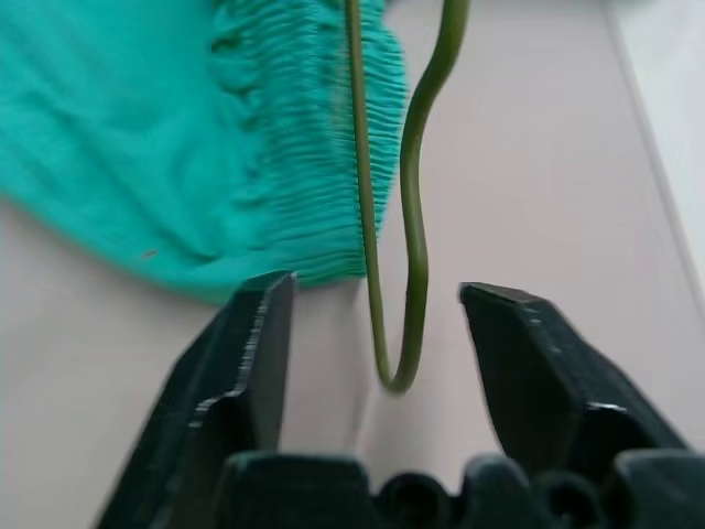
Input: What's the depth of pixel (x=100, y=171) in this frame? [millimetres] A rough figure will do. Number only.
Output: 127
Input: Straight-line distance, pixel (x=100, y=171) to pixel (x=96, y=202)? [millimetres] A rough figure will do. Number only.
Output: 10
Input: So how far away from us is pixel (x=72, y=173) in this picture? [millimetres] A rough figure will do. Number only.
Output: 124
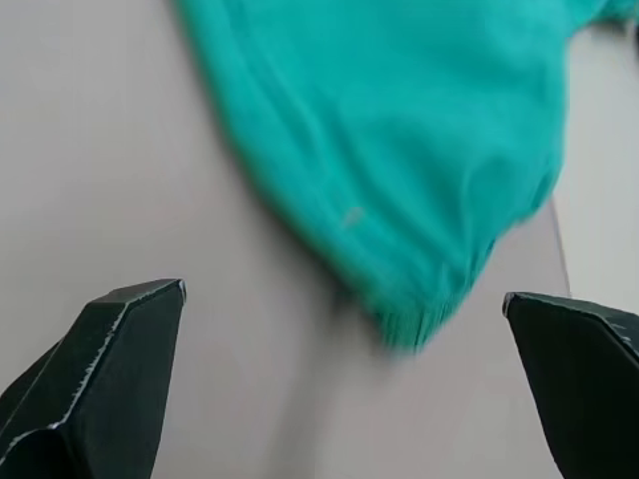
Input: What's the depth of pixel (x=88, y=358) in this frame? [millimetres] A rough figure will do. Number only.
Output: 64
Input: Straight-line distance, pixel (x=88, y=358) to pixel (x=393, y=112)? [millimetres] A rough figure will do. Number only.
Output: 161
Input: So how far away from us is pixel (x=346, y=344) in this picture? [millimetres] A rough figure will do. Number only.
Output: 183
